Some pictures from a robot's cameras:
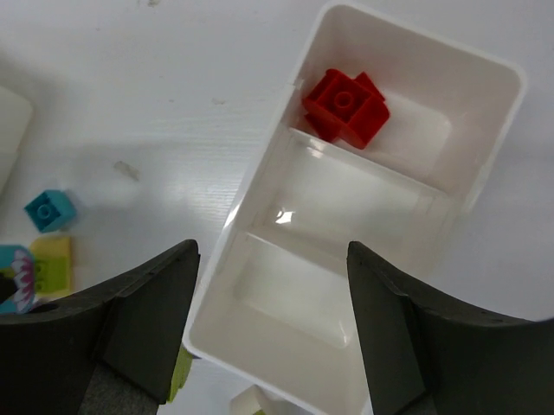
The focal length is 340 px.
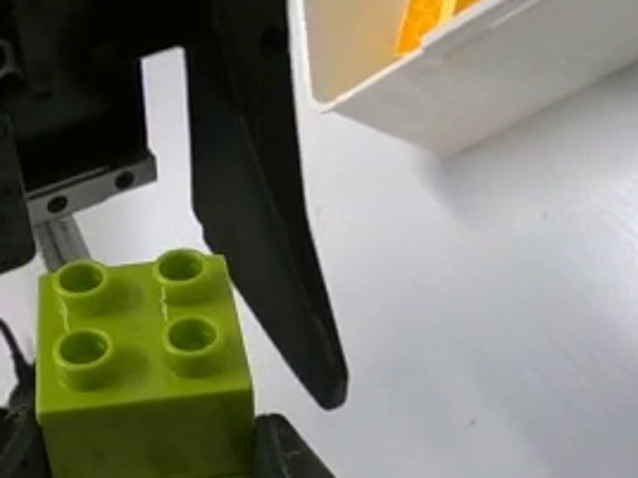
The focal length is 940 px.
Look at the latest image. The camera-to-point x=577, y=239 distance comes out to 0.451 m.
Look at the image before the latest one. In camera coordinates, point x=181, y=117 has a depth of 0.333 m.
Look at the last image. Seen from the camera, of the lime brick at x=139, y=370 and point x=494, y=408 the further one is point x=494, y=408.
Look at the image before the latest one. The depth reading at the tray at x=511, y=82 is 0.217 m.
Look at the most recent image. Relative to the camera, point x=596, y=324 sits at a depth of 0.430 m.
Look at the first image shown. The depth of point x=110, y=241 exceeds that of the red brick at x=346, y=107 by 0.096 m.
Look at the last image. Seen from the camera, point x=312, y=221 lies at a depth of 0.569 m.
